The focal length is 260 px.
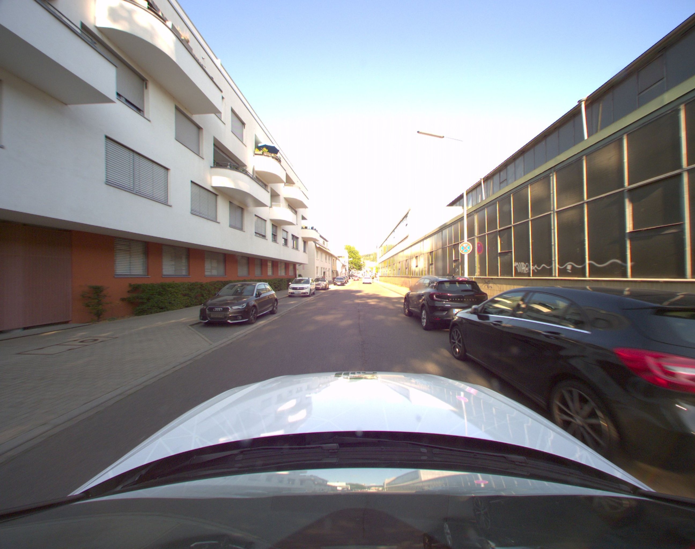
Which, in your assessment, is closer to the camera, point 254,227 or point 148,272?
point 148,272

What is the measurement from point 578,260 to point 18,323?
15.5m

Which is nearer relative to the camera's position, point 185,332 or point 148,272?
point 185,332

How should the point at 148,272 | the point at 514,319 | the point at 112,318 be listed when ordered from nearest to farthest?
the point at 514,319 → the point at 112,318 → the point at 148,272

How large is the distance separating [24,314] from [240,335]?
6.29 meters

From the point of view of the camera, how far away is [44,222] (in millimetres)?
7243

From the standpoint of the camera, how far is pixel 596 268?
6.29m

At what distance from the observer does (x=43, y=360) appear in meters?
5.04

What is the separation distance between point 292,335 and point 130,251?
29.5ft

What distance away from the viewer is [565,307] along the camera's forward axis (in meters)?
2.57

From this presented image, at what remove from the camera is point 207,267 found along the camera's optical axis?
1611 cm

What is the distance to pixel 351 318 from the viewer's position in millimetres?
9432

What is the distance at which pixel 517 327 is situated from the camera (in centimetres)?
313

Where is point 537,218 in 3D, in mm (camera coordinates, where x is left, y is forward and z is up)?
(-5910, 8286, 1705)

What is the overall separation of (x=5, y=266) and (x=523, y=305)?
40.2 feet

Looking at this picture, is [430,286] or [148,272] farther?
[148,272]

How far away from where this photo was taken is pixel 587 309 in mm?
2414

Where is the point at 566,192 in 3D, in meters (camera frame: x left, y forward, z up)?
(-5.88, 7.15, 2.17)

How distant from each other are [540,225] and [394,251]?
106 ft

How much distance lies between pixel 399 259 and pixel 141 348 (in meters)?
32.0

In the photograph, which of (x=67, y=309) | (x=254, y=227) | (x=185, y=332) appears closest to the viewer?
(x=185, y=332)

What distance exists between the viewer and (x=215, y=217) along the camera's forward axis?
47.6 ft

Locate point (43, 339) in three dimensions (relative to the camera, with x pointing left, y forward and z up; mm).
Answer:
(7970, 6707, -1692)
